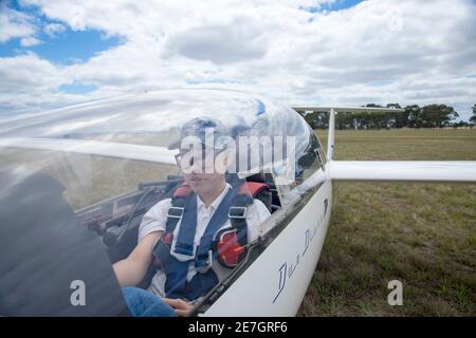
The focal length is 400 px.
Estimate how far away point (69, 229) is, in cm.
105.8
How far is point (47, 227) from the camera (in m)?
1.032
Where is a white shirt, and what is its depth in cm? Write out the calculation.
Pixel: (202, 222)
Endpoints: (139, 240), (264, 206)
Apparent size = √((264 − 139)² + (240 − 206)²) = 130 px
True size ≈ 47.0 cm
Distance = focal length × true size ÷ apparent size = 400 × 47.0 ÷ 130 = 144.6 cm
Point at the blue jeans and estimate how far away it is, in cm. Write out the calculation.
Pixel: (146, 303)
Endpoints: (123, 293), (176, 316)
Apparent size = √((176 − 123)² + (316 − 293)²) = 58 px
True size ≈ 15.8 cm
Distance = focal length × true size ÷ apparent size = 400 × 15.8 ÷ 58 = 109.0 cm
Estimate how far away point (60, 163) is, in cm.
116.5
